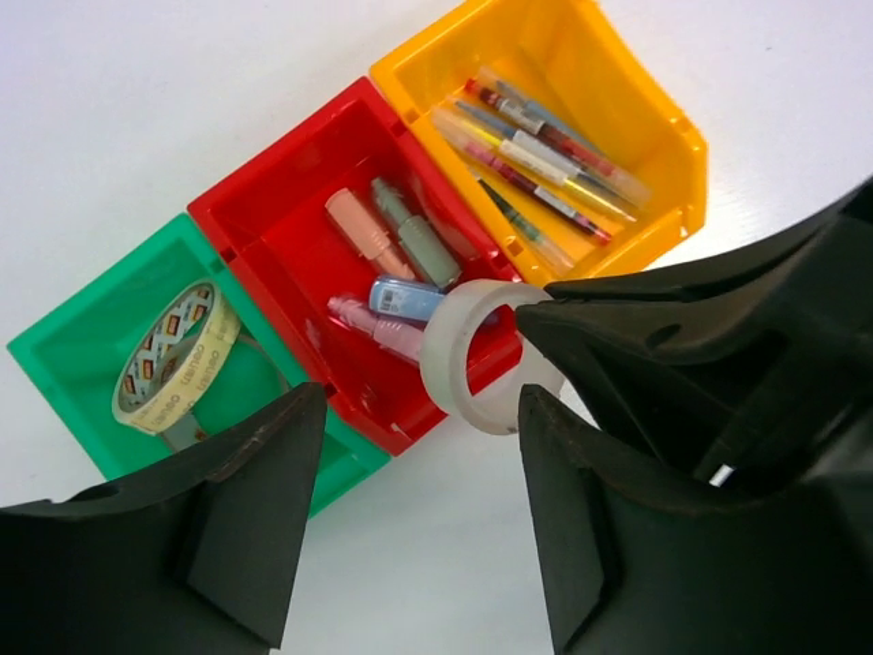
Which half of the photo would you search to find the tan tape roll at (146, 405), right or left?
left

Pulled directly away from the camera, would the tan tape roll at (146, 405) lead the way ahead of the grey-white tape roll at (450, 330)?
yes

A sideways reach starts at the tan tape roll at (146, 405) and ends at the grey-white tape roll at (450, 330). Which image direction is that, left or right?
right

